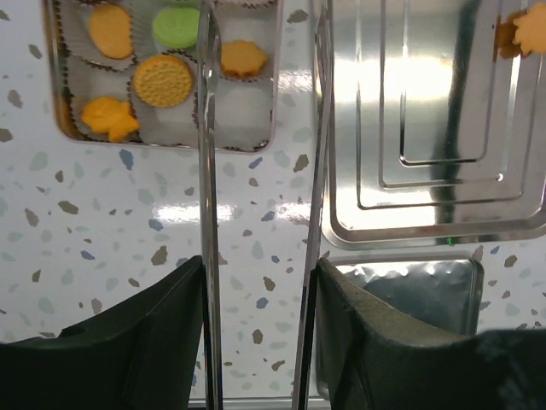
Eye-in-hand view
Sideways bump of the orange fish-shaped cookie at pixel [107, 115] with the gripper: leading edge is left or right, camera view?
Left
Were the orange fish-shaped cookie moved across to the gripper's other side, would it appear right of the gripper in the image?
Yes
